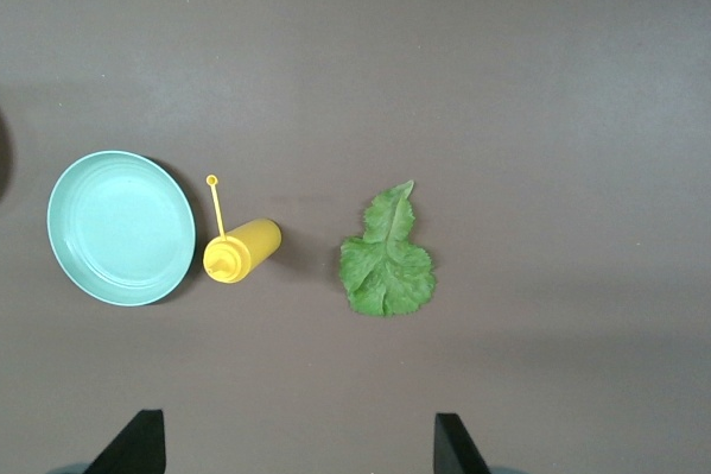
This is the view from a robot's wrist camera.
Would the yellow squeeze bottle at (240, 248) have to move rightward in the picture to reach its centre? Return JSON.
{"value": "yes"}

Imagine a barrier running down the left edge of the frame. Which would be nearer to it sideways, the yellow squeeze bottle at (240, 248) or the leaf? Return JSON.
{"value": "the yellow squeeze bottle"}

